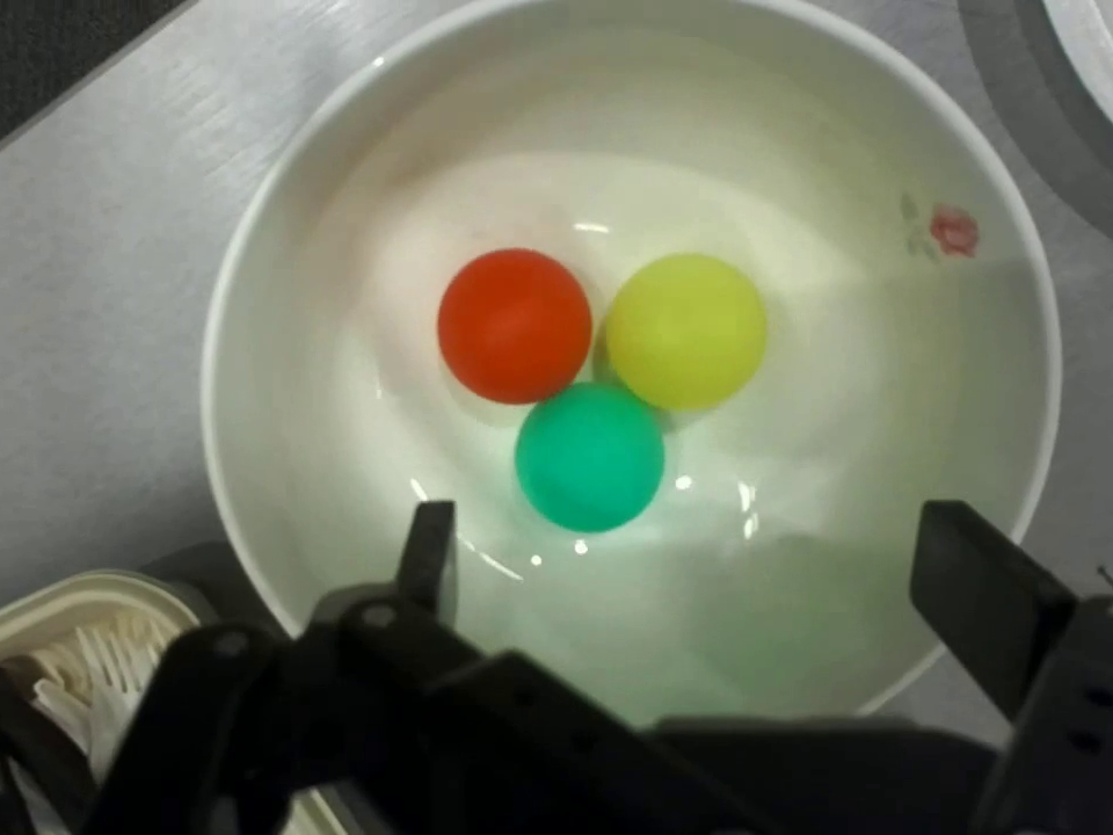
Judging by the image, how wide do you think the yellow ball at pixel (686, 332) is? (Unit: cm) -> 4.1 centimetres
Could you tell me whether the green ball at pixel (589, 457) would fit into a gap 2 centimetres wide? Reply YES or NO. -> NO
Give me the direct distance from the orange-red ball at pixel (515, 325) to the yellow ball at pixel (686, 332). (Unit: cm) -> 4.2 centimetres
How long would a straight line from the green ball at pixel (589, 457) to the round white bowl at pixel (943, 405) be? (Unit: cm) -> 8.4 centimetres
